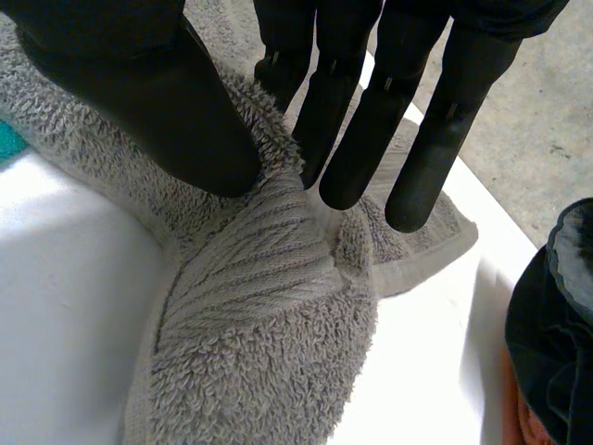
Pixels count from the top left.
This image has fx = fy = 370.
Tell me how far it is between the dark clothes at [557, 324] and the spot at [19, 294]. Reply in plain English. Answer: That's roughly 27.1 centimeters.
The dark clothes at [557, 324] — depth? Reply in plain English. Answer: 22.2 centimeters from the camera.
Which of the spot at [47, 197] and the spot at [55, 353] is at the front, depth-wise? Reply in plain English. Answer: It looks like the spot at [55, 353] is nearer.
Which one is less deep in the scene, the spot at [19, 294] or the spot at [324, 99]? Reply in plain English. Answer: That would be the spot at [19, 294].
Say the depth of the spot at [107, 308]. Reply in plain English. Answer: I'd estimate 11.0 centimeters.
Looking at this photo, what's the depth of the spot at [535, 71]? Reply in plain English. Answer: Close to 51.1 centimeters.
